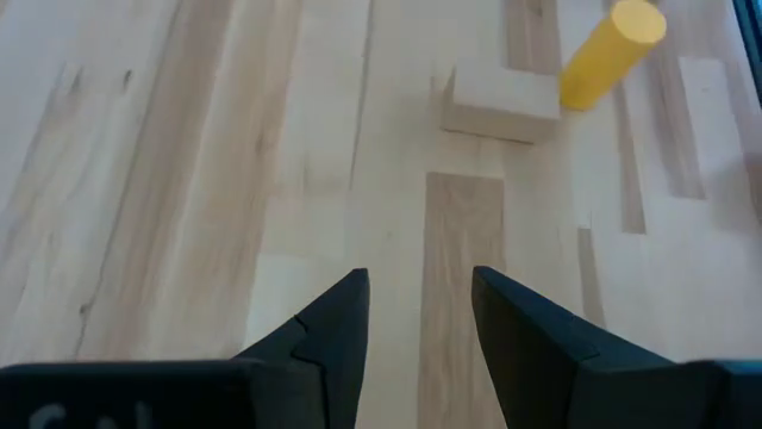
After rotating the image 180 degrees, does the plain wood block located at <501, 100> appear to the left of the yellow cylinder located at <631, 30>?
[1] no
[2] yes
1
If the image were flipped left-to-right, on which side of the yellow cylinder located at <631, 30> would the plain wood block located at <501, 100> be, right or left?
[1] right
[2] left
1
